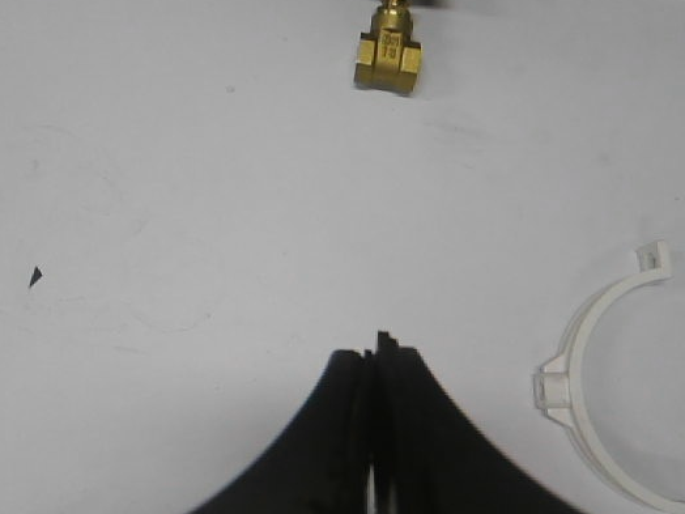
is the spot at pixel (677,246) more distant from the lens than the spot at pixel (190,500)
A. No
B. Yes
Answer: B.
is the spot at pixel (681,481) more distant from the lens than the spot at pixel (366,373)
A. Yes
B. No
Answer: A.
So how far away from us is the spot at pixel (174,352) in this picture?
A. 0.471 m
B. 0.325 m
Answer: B.
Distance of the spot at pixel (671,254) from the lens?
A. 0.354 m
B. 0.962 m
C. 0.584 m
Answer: A.
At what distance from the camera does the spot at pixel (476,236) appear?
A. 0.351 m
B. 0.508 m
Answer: A.
